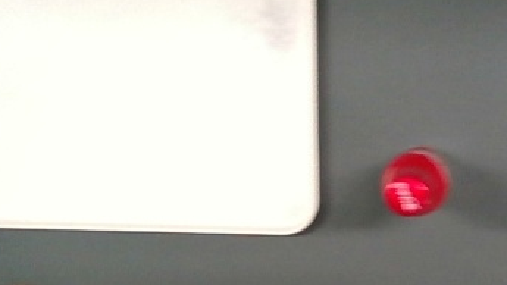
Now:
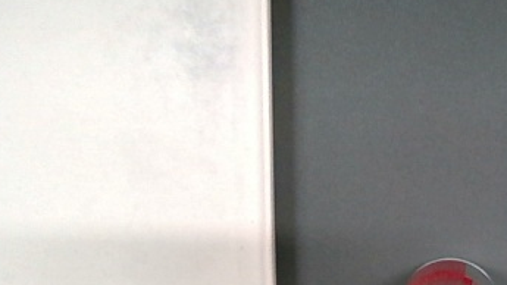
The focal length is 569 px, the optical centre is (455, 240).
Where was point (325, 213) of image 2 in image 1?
[343, 122]
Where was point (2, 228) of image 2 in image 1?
[161, 132]
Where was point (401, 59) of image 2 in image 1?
[384, 38]
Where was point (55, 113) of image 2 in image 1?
[193, 67]
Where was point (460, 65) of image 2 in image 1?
[416, 41]
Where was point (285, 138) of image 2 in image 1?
[322, 81]
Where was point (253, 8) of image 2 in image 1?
[304, 10]
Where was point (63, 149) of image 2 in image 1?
[198, 87]
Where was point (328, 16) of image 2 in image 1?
[345, 15]
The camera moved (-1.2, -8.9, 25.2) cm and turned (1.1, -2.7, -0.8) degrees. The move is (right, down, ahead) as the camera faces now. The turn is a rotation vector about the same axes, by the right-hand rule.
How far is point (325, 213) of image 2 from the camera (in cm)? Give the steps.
Same point in image 1: (343, 122)
Lens distortion: small
Without the rotation = (343, 122) rotated by (-1.1, 2.7, 0.8) degrees = (373, 133)
Shift in y = 133 - 213 = -80 px
Pixels from centre = 133 - 240 = -107 px
Depth = (focal length * move down - pixels from centre * move ahead) / shift = (569 * (-8.9) - (-107) * 25.2) / (-80) = (-5064.1 - (-2696.4)) / (-80) = -2367.7 / (-80) = 29.6 cm
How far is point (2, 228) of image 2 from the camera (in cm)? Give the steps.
Same point in image 1: (161, 132)
Lens distortion: too large to triangulate
Estimated depth ≈ 29.9 cm
